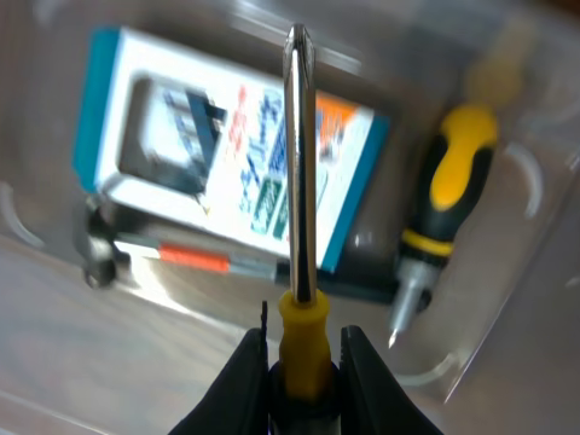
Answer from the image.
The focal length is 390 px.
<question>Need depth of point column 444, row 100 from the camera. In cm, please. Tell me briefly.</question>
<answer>Measured from the camera, point column 444, row 100 is 19.3 cm away.</answer>
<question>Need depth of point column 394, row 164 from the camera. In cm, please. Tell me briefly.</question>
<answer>Measured from the camera, point column 394, row 164 is 20.2 cm away.</answer>
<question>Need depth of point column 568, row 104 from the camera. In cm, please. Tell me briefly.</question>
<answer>Measured from the camera, point column 568, row 104 is 18.9 cm away.</answer>
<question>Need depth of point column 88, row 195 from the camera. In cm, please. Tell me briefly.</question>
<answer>Measured from the camera, point column 88, row 195 is 21.2 cm away.</answer>
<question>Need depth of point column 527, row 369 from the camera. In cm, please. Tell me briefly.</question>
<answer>Measured from the camera, point column 527, row 369 is 22.4 cm away.</answer>
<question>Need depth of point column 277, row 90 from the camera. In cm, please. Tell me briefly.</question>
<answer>Measured from the camera, point column 277, row 90 is 17.3 cm away.</answer>
